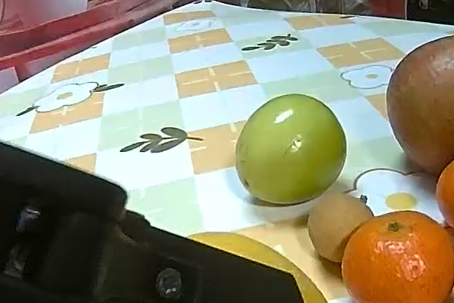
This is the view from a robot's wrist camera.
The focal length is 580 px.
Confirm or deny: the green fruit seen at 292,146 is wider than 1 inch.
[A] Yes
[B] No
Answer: A
